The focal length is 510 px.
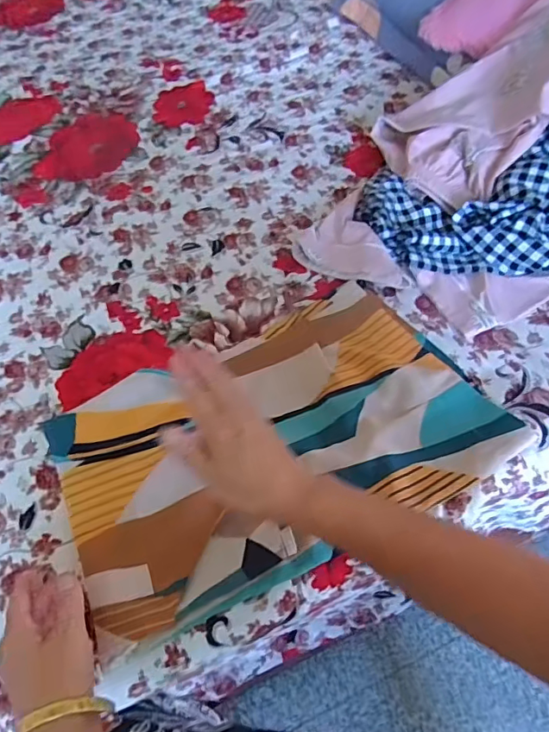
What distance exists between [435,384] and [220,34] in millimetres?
866

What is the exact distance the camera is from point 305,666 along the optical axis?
0.815m

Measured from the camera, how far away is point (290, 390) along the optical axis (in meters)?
0.522

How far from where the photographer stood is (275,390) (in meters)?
0.521

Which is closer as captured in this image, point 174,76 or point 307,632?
point 307,632

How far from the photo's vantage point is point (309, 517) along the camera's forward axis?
0.349 meters

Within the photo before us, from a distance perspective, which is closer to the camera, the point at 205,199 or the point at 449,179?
the point at 449,179

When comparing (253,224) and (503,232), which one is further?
(253,224)

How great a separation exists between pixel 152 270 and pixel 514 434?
45.4cm

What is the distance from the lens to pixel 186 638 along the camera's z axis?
0.415 m

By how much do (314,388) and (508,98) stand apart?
445 mm

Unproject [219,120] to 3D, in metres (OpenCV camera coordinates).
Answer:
(-0.089, -0.398, 0.830)

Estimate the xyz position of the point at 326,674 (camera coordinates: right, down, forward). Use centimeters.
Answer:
(8.3, 48.8, 81.0)

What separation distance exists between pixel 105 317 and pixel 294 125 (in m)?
0.442

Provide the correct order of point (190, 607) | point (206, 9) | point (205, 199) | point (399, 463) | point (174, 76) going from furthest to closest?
point (206, 9) > point (174, 76) > point (205, 199) > point (399, 463) > point (190, 607)

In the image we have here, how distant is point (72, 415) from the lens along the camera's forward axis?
1.618 ft

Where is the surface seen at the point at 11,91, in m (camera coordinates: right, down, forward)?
(-0.472, -0.492, 0.920)

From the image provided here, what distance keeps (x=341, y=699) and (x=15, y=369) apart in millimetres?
680

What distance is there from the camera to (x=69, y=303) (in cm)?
62.7

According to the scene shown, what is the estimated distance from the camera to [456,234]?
611mm

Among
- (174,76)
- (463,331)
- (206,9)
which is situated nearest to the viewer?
(463,331)

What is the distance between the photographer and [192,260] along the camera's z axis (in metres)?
0.657

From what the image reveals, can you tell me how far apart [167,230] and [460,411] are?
0.440 metres
